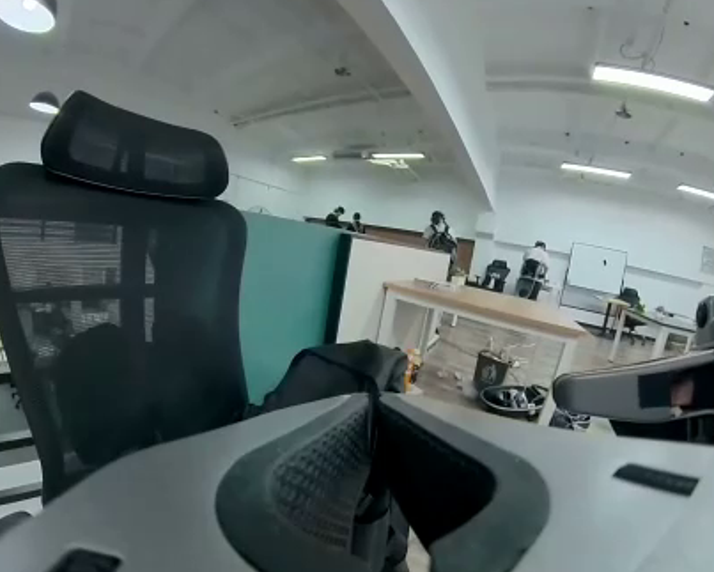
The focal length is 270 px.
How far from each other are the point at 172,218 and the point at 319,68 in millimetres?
4019

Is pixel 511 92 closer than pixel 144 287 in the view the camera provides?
No

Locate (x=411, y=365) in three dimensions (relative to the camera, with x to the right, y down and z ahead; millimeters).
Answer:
(248, 368, 1191)

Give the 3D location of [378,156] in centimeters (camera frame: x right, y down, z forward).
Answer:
(43.3, -272.2, 523.3)

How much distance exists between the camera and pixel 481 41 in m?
2.08

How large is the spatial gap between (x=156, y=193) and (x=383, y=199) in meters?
5.80

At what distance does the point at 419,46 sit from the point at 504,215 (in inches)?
183.58

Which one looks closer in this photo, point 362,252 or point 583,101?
point 362,252

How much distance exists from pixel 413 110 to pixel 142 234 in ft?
15.14

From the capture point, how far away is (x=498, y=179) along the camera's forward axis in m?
5.01

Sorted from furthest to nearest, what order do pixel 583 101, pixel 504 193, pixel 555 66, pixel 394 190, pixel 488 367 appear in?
pixel 394 190, pixel 504 193, pixel 583 101, pixel 555 66, pixel 488 367

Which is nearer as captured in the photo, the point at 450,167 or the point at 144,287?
the point at 144,287

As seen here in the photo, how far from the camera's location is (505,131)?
3801 mm

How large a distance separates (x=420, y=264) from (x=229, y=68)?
418.2cm

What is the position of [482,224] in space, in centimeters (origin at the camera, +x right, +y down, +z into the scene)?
(268.2, -130.8, 526.1)

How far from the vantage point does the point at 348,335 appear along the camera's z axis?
48.07 inches

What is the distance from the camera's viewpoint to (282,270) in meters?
0.85

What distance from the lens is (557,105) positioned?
2.73 meters

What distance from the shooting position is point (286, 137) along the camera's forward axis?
5560 millimetres

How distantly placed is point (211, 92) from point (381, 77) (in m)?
2.98

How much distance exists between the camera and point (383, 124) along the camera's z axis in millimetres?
4485

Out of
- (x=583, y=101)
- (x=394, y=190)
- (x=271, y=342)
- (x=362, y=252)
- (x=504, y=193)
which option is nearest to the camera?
(x=271, y=342)

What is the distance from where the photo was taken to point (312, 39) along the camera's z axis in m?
2.53
